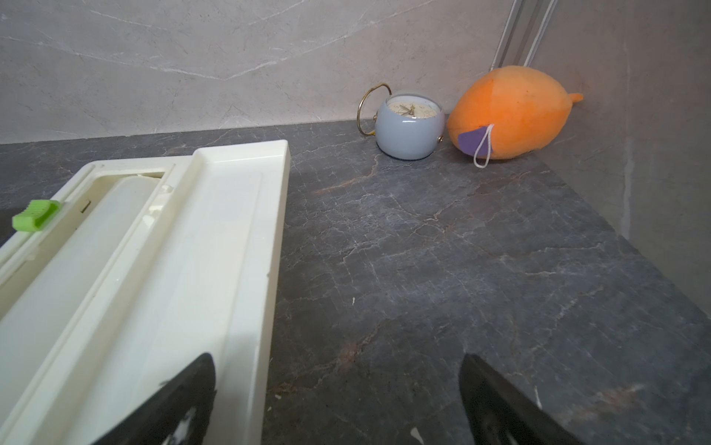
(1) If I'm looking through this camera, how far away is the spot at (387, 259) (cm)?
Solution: 22.4
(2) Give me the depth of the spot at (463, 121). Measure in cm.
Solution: 28.3
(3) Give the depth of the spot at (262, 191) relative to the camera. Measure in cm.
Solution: 15.9
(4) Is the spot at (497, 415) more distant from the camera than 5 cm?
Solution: yes
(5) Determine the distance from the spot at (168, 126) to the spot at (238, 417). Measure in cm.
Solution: 46.8
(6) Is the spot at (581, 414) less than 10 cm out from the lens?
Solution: no
